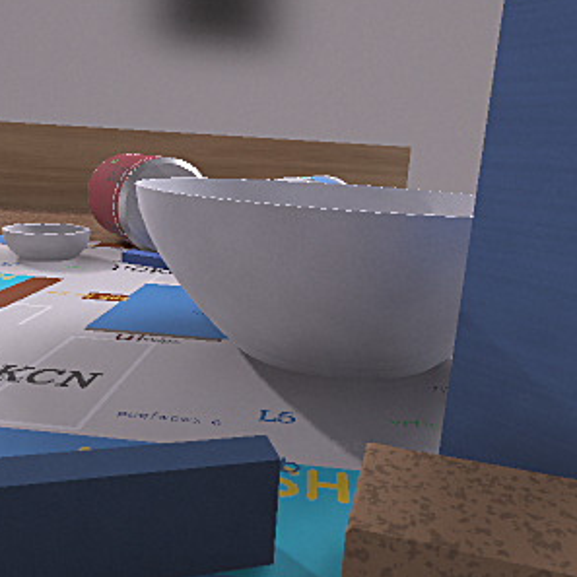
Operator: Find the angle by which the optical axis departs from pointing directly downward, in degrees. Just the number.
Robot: 77
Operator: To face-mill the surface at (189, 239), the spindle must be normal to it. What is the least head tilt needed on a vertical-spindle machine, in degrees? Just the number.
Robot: 69
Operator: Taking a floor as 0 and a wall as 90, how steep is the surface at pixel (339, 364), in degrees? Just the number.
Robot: 45
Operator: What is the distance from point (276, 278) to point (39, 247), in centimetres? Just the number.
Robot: 26.0
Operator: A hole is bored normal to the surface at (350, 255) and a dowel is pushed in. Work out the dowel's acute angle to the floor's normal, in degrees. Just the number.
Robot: 70
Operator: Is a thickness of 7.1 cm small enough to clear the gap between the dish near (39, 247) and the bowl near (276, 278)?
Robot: Yes.
